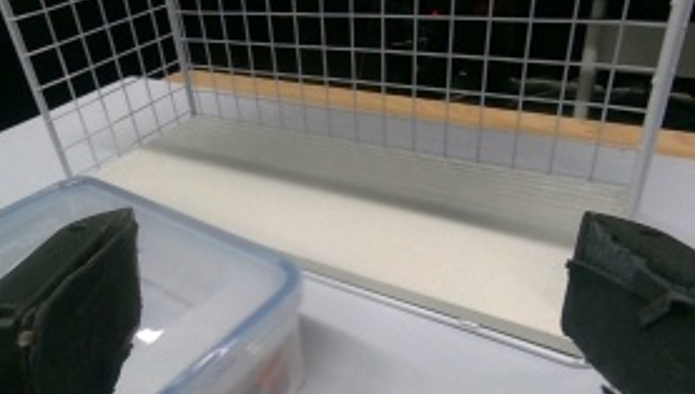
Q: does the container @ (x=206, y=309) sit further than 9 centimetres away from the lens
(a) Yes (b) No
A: (a) Yes
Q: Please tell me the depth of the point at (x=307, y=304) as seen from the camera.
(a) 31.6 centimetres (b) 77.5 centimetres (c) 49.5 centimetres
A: (a) 31.6 centimetres
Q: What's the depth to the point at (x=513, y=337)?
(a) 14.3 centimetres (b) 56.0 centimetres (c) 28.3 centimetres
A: (c) 28.3 centimetres
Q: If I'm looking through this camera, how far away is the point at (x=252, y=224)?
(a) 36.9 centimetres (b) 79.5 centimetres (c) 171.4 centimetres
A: (a) 36.9 centimetres
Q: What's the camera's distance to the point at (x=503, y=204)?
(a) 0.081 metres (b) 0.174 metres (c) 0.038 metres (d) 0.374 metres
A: (d) 0.374 metres
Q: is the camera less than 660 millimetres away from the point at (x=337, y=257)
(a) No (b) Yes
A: (b) Yes
